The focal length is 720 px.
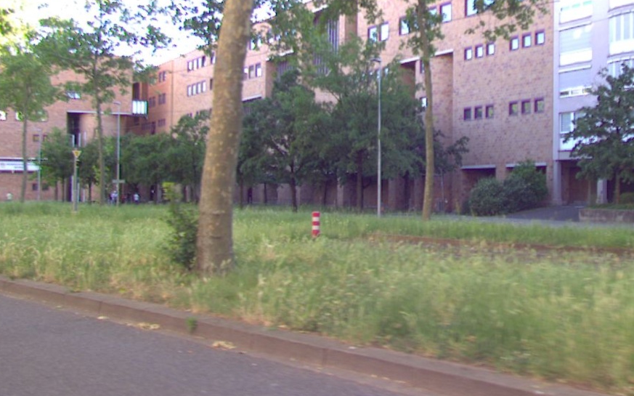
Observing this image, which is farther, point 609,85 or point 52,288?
point 609,85

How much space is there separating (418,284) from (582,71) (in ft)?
131

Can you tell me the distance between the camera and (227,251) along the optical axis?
33.9 feet

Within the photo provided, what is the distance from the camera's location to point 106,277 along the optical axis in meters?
10.8

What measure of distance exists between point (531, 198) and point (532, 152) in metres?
4.10

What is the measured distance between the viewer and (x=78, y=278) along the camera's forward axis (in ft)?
35.6

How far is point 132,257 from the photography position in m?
12.4

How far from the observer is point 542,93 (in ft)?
152

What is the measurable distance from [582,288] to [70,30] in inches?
1561

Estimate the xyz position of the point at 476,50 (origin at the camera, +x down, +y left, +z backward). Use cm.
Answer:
(-1056, -1173, -5205)

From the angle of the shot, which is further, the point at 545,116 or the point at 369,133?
the point at 545,116

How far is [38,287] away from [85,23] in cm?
3389

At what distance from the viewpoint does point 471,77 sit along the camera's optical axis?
2062 inches

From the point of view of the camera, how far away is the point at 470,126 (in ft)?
172

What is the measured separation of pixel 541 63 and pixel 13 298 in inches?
1636

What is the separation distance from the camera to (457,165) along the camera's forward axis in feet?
160

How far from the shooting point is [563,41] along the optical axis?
44.8 meters

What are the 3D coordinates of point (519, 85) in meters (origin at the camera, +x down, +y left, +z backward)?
(-7.50, -13.89, -48.07)

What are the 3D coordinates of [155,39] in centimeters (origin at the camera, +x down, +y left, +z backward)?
(-814, 839, -3948)

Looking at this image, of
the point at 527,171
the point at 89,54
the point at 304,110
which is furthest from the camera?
the point at 527,171

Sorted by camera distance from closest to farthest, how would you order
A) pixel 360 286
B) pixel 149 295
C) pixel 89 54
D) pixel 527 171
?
pixel 360 286, pixel 149 295, pixel 89 54, pixel 527 171

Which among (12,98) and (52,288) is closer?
(52,288)

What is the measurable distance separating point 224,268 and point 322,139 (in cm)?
3461
